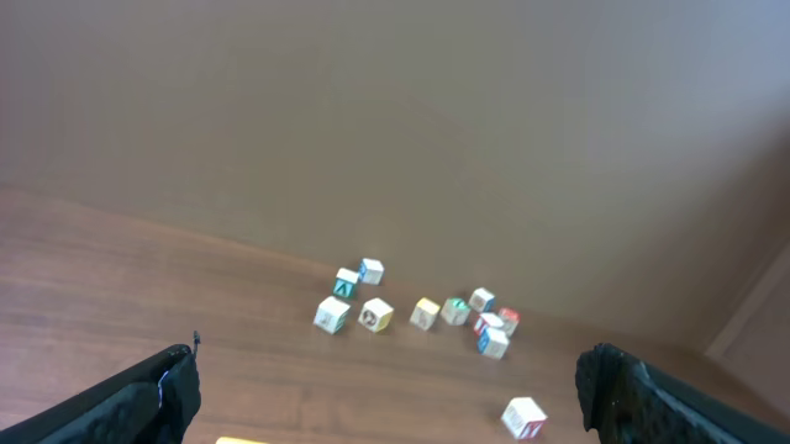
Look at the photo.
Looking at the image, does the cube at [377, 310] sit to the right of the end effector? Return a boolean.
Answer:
false
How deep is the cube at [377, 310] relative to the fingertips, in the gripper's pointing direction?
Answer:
35.4 cm
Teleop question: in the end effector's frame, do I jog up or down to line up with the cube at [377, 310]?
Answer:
down
